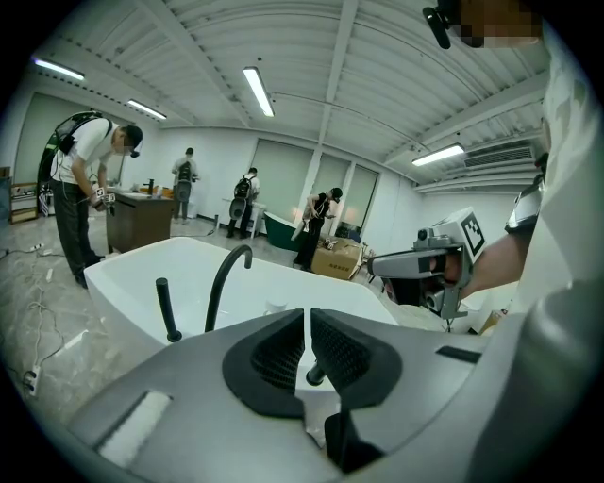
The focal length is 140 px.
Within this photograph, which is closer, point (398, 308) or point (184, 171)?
point (398, 308)

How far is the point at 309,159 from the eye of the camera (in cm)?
349.1

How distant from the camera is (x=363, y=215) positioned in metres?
3.793

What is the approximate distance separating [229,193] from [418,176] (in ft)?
16.951

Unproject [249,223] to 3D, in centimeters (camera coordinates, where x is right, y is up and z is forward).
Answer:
(-127.3, 40.4, 323.5)

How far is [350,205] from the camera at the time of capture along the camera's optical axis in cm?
371.8

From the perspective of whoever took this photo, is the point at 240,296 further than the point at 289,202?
No

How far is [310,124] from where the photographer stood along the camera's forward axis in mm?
2689

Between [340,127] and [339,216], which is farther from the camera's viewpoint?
[339,216]

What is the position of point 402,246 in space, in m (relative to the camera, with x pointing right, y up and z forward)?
(2.901, -0.193, 3.681)

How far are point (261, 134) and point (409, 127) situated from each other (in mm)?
3420

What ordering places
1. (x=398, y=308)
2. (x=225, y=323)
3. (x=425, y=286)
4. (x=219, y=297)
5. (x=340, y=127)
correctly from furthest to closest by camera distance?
(x=340, y=127) → (x=398, y=308) → (x=225, y=323) → (x=219, y=297) → (x=425, y=286)

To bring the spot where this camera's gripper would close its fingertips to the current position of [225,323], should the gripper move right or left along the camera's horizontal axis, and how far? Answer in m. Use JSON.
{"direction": "left", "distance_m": 0.557}

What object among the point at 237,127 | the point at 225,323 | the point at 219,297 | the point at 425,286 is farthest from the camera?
the point at 237,127

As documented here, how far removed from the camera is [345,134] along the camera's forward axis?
268.4cm

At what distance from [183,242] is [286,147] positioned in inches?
142.13

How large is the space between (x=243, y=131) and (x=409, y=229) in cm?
545.3

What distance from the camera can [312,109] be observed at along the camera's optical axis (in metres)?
2.167

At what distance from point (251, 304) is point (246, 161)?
374.1 cm

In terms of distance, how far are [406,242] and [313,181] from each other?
3.189 m

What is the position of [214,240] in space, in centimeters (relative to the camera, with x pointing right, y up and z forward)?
(-172.8, 0.1, 251.4)

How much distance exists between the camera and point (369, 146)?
112.27 inches

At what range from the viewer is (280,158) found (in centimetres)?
349.4

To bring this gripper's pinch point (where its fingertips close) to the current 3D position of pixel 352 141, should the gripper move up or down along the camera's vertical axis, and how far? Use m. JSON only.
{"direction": "up", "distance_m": 2.403}

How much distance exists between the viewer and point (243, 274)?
3.064ft

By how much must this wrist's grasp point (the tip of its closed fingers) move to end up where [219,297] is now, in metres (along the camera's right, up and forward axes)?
(-0.195, -0.075, 0.168)

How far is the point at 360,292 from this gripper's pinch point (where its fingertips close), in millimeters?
1029
